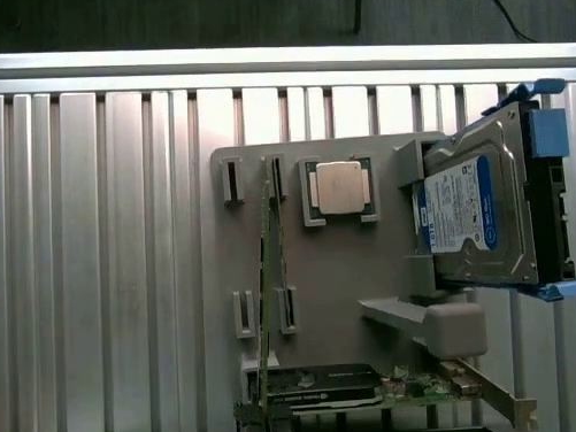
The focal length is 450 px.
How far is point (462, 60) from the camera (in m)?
0.41
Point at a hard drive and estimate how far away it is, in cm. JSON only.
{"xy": [489, 207], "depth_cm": 27.5}
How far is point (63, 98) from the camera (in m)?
0.39
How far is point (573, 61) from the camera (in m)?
0.41
